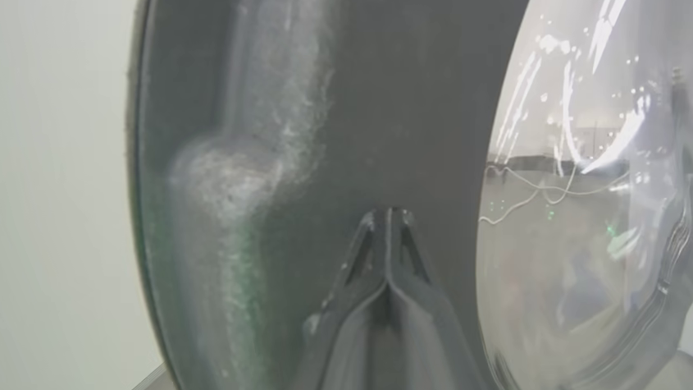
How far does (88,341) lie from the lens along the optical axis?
2.358 feet

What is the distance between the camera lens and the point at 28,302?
633 mm

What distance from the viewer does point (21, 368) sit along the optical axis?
644mm

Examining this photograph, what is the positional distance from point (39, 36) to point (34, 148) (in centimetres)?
14.9

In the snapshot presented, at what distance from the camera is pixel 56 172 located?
24.61 inches

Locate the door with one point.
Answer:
(294, 74)

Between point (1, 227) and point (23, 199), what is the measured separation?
1.77 inches

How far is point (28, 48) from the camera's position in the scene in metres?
0.567

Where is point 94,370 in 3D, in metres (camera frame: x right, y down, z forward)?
(-0.430, 0.302, 0.740)

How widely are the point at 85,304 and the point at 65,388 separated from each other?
14.4cm

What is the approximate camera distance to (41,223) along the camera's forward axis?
624 mm

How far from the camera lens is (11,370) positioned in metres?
0.631

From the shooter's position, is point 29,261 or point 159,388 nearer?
point 29,261

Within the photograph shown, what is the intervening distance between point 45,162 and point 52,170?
0.051 feet

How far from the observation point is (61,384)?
2.288 feet

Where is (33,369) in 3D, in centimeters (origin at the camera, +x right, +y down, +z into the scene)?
(-47.2, 26.3, 65.5)
